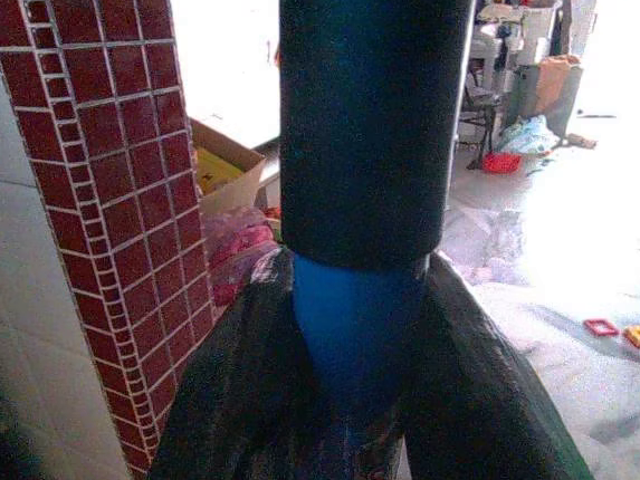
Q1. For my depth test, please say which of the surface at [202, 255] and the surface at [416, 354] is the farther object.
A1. the surface at [202, 255]

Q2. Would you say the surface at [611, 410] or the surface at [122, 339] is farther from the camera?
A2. the surface at [611, 410]

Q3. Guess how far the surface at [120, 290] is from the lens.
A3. around 49.7 cm

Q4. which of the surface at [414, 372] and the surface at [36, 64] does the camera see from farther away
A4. the surface at [36, 64]

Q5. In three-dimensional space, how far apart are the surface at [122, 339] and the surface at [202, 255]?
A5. around 15.9 cm

